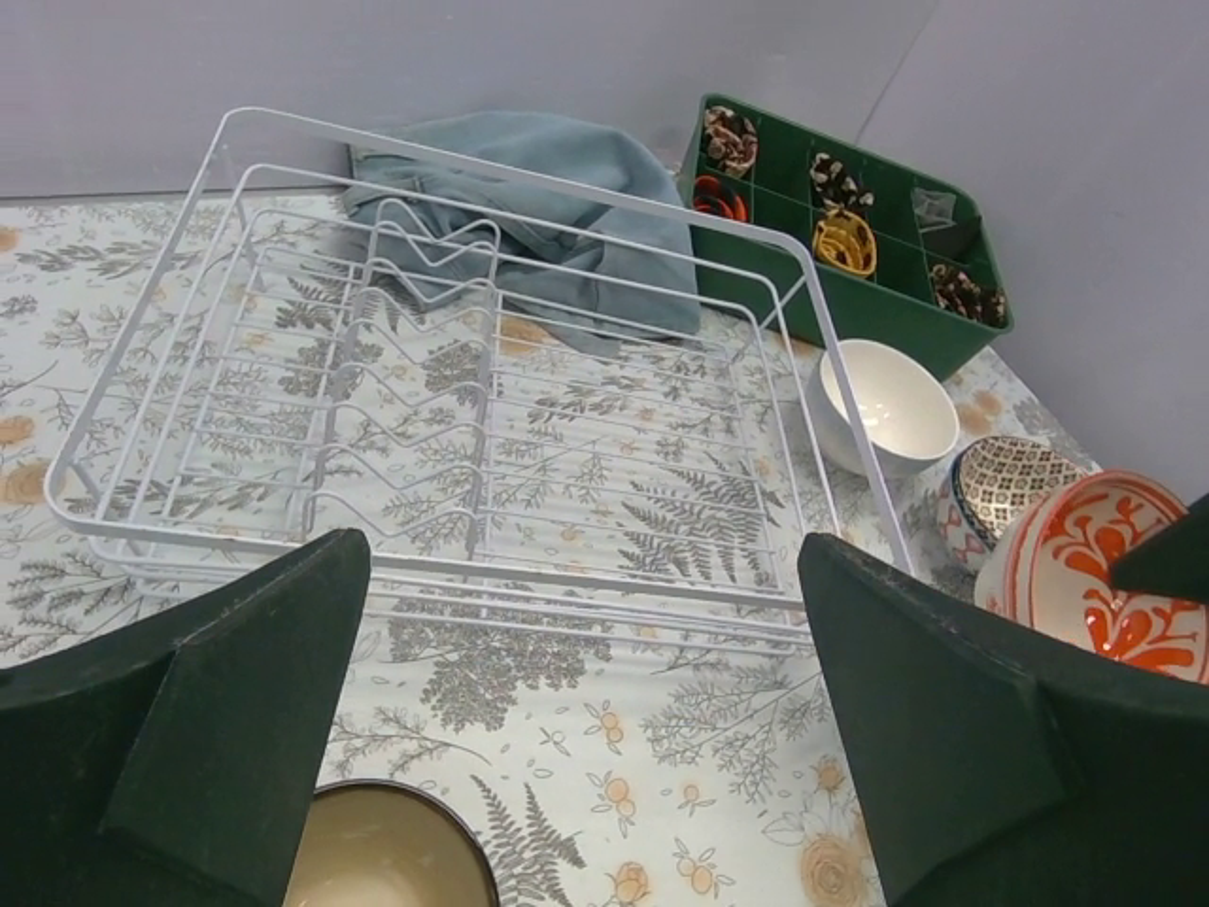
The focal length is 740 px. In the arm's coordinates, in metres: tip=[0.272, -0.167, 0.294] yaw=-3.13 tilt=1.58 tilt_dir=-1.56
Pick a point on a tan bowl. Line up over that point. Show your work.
Tan bowl: at (384, 845)
Spot straight below the gripper: (430, 822)
Gap right in the picture ≈ -0.016 m
Gap up in the picture ≈ -0.005 m
Picture right, in the arm's axes = (cos(yaw), sin(yaw)) = (cos(-3.13), sin(-3.13)) = (-1.000, -0.012)
Picture up, in the arm's axes = (-sin(yaw), cos(yaw)) = (0.012, -1.000)
Move = gap right · picture right + gap up · picture up = -0.016 · (-1.000, -0.012) + (-0.005) · (0.012, -1.000) = (0.016, 0.005) m
New position = tip + move = (0.272, -0.167) + (0.016, 0.005) = (0.288, -0.162) m
Distance to move = √(0.016² + 0.005²) = 0.017 m
Already lined up (within 0.02 m)? 0.017 < 0.02, so yes
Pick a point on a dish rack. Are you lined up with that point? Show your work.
Dish rack: at (295, 388)
Spot straight below the gripper: (430, 822)
Gap right in the picture ≈ -0.119 m
Gap up in the picture ≈ 0.265 m
Picture right, in the arm's axes = (cos(yaw), sin(yaw)) = (cos(-3.13), sin(-3.13)) = (-1.000, -0.012)
Picture up, in the arm's axes = (-sin(yaw), cos(yaw)) = (0.012, -1.000)
Move = gap right · picture right + gap up · picture up = -0.119 · (-1.000, -0.012) + 0.265 · (0.012, -1.000) = (0.122, -0.264) m
New position = tip + move = (0.272, -0.167) + (0.122, -0.264) = (0.394, -0.431) m
Distance to move = √(0.122² + (-0.264)²) = 0.291 m
Lined up (within 0.02 m)? 0.291 ≥ 0.02, so no
